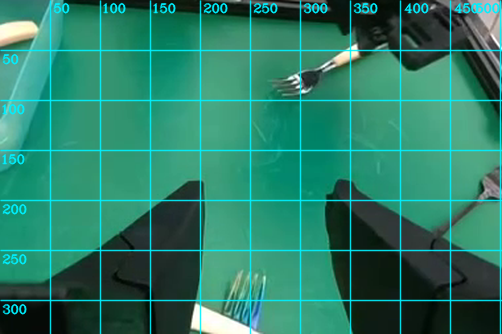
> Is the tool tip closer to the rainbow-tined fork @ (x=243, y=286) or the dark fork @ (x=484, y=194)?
The rainbow-tined fork
